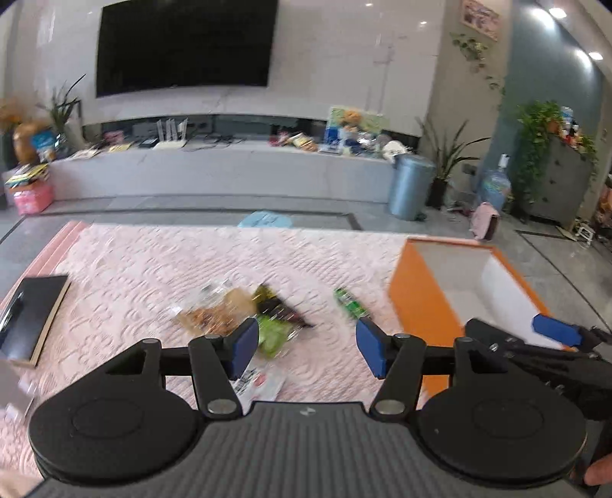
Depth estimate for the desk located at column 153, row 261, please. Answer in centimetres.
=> 49 cm
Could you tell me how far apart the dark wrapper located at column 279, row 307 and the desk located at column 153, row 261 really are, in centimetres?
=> 27 cm
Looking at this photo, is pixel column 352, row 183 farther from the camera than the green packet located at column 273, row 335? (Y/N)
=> Y
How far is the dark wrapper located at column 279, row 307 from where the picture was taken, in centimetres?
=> 41 cm
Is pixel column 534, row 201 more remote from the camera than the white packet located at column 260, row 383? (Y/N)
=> Y
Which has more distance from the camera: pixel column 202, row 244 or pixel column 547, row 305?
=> pixel column 547, row 305
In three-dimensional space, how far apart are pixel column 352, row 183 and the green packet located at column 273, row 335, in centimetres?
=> 162 cm
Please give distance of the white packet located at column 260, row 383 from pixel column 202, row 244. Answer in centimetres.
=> 33 cm
